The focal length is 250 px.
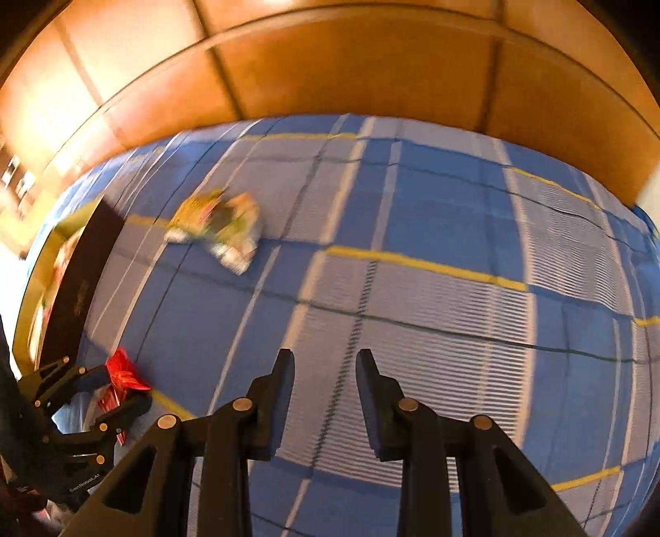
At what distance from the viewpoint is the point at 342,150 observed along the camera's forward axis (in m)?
0.239

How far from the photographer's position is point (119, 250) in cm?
23.5

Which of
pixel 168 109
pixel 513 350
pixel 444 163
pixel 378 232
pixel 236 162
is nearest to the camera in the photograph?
pixel 513 350

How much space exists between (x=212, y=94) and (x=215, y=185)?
0.724 feet

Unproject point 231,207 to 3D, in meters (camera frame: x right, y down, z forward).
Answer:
(-0.074, -0.064, 0.187)

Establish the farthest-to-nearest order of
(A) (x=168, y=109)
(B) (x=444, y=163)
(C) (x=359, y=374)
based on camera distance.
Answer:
1. (A) (x=168, y=109)
2. (B) (x=444, y=163)
3. (C) (x=359, y=374)

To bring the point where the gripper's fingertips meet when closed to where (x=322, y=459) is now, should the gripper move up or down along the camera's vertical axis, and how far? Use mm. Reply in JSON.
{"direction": "down", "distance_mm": 64}

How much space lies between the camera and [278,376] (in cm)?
9.7

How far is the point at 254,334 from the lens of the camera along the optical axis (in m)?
0.168

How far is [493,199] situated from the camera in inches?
7.27

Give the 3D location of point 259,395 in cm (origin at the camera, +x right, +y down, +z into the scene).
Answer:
(-2.4, 3.9, 8.6)

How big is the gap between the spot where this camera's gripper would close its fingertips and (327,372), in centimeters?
2.5

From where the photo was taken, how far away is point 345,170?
0.735 ft

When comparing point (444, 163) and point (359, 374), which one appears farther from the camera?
point (444, 163)

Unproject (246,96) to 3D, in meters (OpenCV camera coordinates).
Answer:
(-0.122, -0.300, 0.300)

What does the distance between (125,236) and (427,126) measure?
398 mm

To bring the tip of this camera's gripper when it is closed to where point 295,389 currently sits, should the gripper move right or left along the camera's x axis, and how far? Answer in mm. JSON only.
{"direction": "left", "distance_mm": 19}

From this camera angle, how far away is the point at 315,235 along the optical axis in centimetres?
19.6

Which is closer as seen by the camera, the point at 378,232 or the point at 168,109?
the point at 378,232

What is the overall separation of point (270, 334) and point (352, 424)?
7.9cm

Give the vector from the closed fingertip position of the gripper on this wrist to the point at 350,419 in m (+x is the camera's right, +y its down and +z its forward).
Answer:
(0.014, 0.041, 0.005)

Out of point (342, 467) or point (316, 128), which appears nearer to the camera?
point (342, 467)

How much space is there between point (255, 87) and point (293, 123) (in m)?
0.105

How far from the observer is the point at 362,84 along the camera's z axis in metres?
0.252

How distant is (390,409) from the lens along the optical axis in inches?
3.06

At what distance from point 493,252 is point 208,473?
213 millimetres

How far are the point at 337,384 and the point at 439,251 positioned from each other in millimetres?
117
